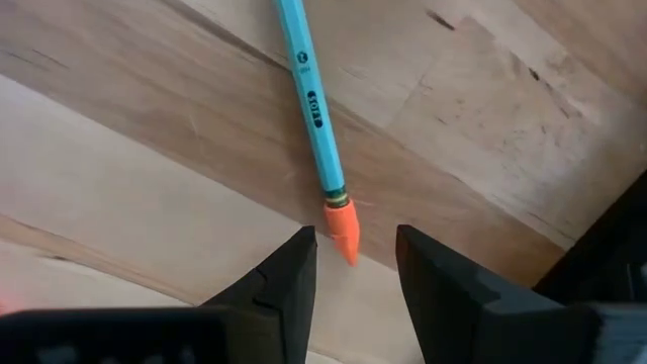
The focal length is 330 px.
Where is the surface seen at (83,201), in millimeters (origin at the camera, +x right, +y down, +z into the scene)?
(-85, 6, 112)

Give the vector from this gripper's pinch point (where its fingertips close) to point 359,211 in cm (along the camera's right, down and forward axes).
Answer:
(0.2, -0.8, 1.8)

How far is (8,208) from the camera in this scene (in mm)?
110

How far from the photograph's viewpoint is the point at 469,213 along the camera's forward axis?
0.134 m

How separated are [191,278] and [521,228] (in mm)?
139

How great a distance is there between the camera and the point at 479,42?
109 millimetres

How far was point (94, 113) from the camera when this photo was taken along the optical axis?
10.2 centimetres

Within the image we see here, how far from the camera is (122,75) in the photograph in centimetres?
9.9

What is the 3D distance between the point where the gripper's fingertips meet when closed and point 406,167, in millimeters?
34

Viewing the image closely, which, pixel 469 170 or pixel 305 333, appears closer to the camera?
pixel 305 333

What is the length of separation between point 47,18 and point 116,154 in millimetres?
41

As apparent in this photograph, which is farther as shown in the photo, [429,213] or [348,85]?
[429,213]

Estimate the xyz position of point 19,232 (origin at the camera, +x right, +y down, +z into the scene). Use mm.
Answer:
(-108, 17, 114)

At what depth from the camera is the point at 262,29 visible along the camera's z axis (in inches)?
3.92

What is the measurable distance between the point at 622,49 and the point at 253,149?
0.444 feet

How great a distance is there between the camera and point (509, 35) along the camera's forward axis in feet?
0.358

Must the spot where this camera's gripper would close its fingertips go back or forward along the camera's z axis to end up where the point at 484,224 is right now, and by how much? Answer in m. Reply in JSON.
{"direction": "forward", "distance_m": 0.028}

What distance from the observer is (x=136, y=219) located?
117 mm

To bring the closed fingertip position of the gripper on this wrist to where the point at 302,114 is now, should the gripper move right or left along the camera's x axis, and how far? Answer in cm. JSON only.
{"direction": "left", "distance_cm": 1.9}

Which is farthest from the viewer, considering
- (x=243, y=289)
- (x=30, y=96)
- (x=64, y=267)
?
(x=64, y=267)

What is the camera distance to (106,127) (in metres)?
0.104

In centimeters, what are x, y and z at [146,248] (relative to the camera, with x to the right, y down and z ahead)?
(-6.8, 2.4, 12.2)

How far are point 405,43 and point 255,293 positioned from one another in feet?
0.291

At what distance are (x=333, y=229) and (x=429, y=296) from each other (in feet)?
0.163

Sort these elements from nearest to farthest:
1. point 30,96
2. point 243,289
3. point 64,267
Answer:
1. point 243,289
2. point 30,96
3. point 64,267

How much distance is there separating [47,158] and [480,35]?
0.148 m

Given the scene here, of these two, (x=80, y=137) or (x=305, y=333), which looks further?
(x=80, y=137)
